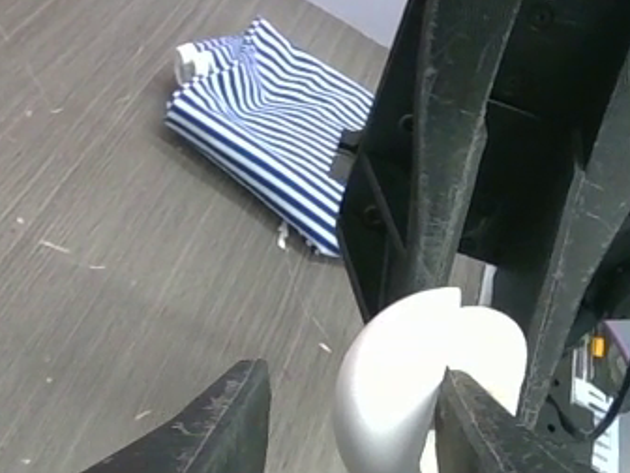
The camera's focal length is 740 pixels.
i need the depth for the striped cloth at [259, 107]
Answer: Approximately 543 millimeters
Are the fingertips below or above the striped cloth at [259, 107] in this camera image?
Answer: Below
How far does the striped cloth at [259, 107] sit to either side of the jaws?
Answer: Left 72 millimeters
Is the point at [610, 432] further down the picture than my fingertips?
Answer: Yes
